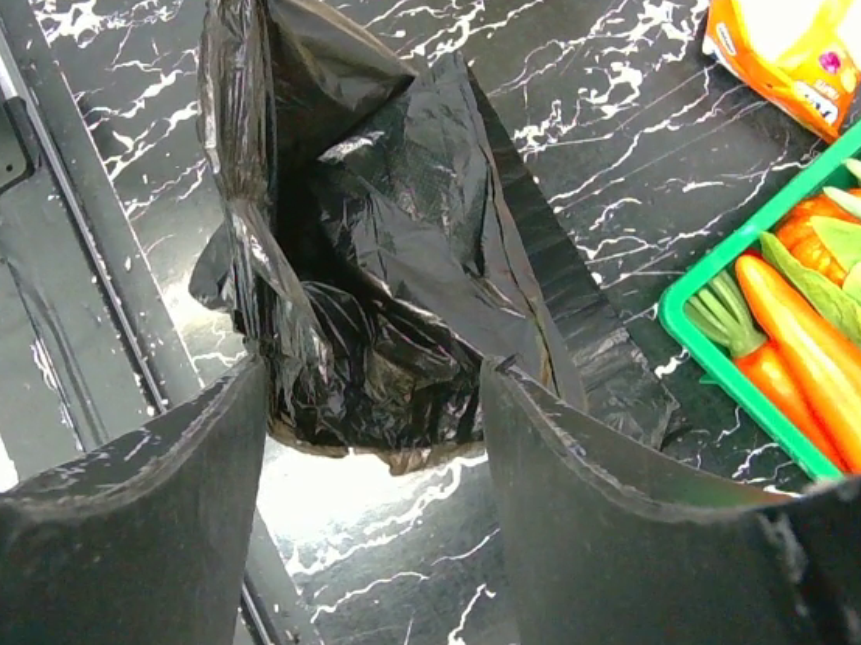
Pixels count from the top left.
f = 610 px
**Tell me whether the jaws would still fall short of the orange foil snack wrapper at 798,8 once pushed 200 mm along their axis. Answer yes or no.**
Yes.

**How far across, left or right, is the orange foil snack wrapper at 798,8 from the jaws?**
274 mm right.

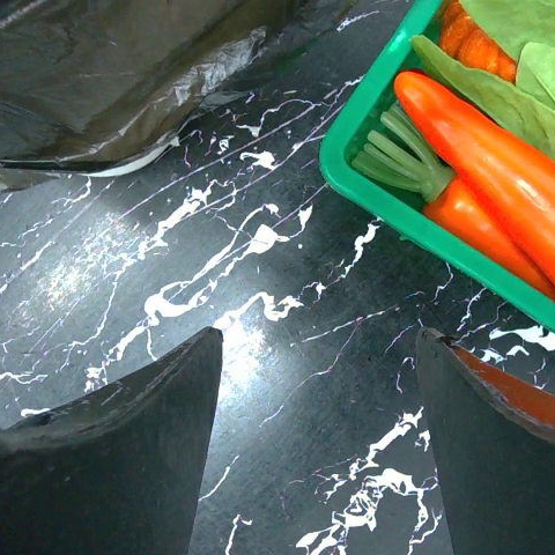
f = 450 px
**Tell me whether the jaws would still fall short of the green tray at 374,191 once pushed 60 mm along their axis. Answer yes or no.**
Yes.

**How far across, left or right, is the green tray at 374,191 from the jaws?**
25 mm right.

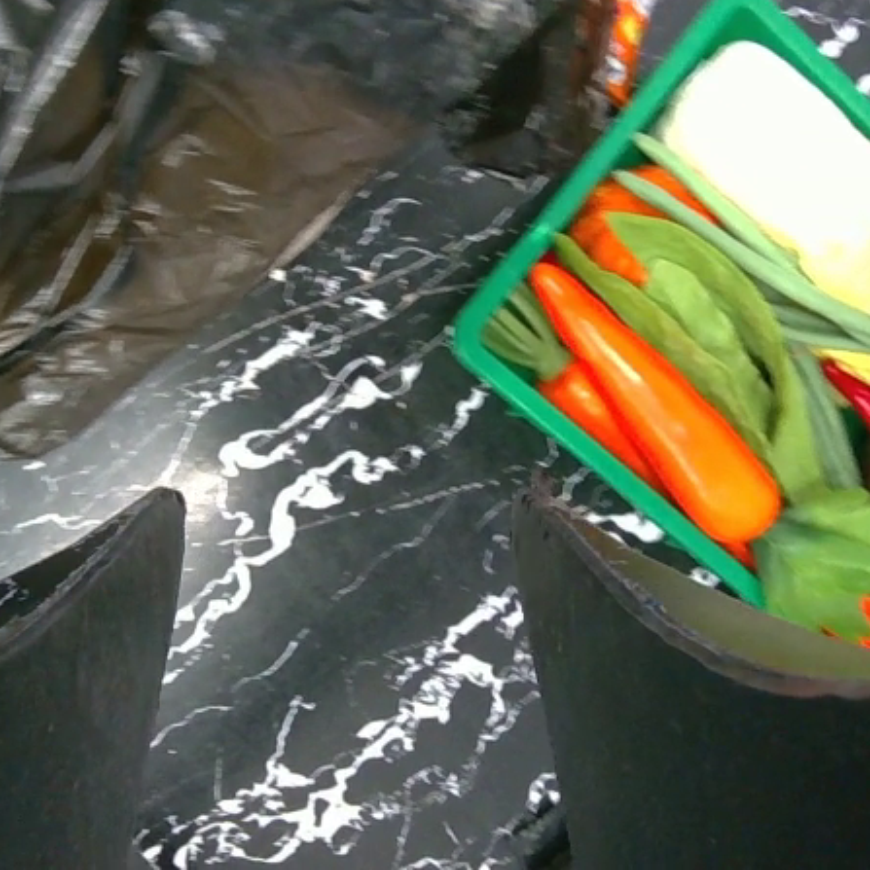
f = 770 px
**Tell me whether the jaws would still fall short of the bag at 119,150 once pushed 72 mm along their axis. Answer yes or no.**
No.

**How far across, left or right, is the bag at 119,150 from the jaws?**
41 mm left.

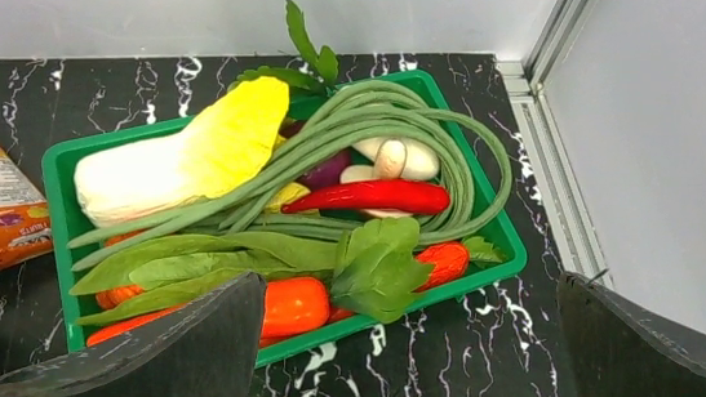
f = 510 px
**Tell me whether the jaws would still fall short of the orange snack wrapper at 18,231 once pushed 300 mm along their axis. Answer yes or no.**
No.

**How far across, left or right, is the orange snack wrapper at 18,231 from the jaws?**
340 mm left.

